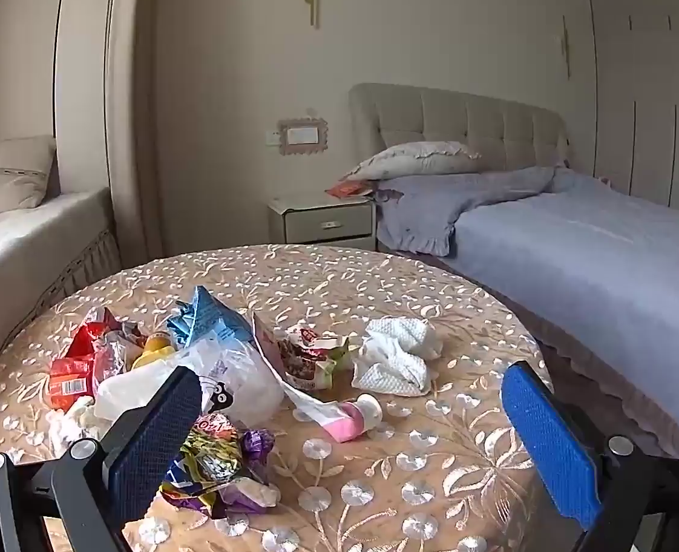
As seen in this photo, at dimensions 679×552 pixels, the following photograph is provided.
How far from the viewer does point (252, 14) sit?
1551mm

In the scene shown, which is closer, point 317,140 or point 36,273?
point 36,273

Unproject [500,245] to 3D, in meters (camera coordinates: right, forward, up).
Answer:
(0.506, 1.091, 0.095)

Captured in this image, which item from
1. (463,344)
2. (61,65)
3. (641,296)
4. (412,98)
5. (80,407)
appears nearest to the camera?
(80,407)

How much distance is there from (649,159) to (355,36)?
2698mm

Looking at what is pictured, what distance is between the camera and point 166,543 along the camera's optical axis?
0.187 metres

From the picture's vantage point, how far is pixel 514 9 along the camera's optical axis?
6.663 ft

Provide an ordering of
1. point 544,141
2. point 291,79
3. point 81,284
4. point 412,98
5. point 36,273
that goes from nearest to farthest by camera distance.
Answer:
point 36,273, point 81,284, point 291,79, point 412,98, point 544,141

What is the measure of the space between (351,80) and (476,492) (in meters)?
2.074

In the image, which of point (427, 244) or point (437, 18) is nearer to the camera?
point (427, 244)

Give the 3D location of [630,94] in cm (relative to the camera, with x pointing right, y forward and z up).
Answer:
(261.4, 226.8, 162.7)

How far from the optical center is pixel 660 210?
1.472 metres

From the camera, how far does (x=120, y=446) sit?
0.068m

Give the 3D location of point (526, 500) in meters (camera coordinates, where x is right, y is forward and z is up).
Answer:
(0.138, 0.216, -0.170)

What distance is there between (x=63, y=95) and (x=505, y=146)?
256.3 centimetres

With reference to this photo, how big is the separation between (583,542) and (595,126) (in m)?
3.901

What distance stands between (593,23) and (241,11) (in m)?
3.259

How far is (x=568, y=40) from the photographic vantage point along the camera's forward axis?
7.516 ft

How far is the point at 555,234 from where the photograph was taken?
1.013 m

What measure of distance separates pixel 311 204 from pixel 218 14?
1143 millimetres

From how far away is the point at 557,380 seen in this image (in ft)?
3.005

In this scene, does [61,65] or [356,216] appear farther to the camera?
[356,216]

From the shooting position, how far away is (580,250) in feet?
2.914
